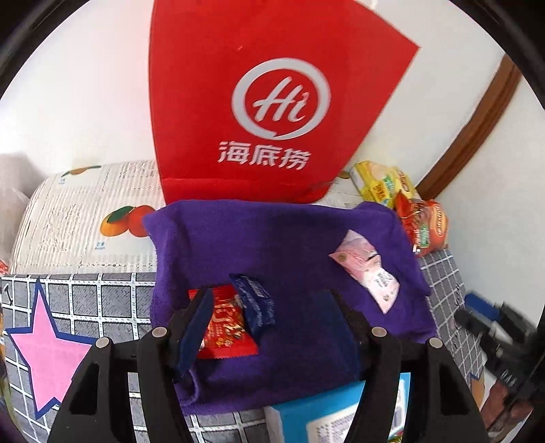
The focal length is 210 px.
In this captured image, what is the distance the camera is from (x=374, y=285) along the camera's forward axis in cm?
24.6

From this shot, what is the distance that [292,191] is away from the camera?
0.26 m

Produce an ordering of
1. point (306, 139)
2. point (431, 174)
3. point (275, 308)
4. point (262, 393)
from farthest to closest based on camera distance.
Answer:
point (431, 174), point (275, 308), point (306, 139), point (262, 393)

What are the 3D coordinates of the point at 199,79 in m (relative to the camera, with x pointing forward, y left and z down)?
(0.120, 0.053, -0.120)

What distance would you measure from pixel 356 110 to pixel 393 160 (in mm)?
344

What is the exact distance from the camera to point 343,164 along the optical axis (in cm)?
23.8

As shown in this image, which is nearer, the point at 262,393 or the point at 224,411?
the point at 224,411

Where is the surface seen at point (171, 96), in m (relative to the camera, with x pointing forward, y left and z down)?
(0.126, 0.078, -0.112)

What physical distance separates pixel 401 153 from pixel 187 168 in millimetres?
472

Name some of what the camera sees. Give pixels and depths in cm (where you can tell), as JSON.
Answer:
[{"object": "pink star", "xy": [47, 354]}, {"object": "red paper bag", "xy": [272, 102], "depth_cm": 15.1}, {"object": "pink-and-white packet", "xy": [368, 269], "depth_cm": 25.2}, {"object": "light blue box", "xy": [323, 415]}, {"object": "purple cloth", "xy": [289, 238], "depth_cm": 25.8}, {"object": "dark blue packet", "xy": [255, 303], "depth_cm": 17.9}]

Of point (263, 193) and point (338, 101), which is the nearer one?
point (338, 101)

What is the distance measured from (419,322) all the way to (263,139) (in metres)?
0.32

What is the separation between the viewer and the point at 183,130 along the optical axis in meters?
0.16

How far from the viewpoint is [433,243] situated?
0.32 metres

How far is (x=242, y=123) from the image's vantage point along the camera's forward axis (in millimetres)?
167

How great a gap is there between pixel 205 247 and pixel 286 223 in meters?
0.10

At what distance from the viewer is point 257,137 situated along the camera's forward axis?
18.3 cm

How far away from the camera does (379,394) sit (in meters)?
0.04
